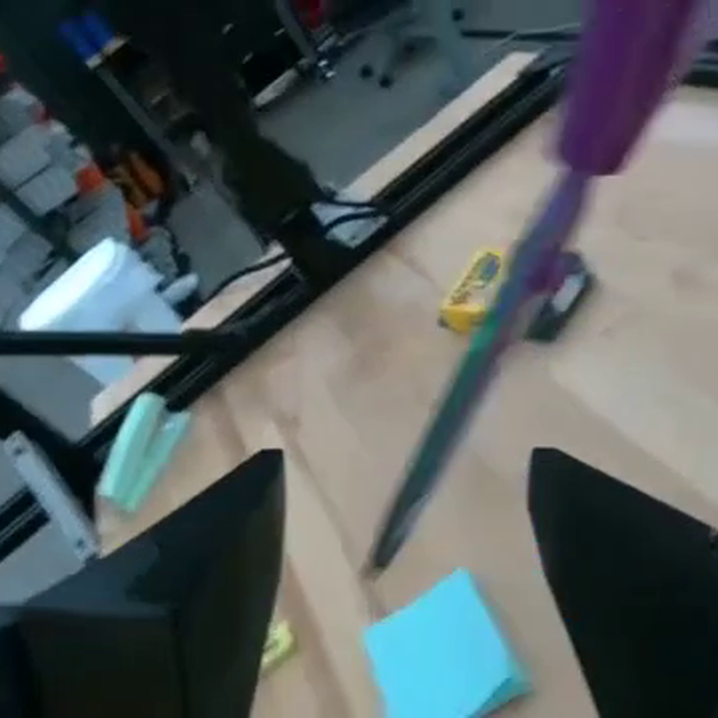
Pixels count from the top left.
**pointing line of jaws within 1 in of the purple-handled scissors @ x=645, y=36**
nope

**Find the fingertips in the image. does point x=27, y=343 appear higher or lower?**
In the image, point x=27, y=343 appears higher than the fingertips.

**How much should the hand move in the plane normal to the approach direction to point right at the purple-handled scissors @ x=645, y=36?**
The gripper should go 40 mm right and 69 mm up.

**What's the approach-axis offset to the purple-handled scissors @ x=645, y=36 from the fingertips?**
Close to 23 mm.

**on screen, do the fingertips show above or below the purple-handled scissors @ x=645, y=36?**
In the picture, the fingertips are below the purple-handled scissors @ x=645, y=36.

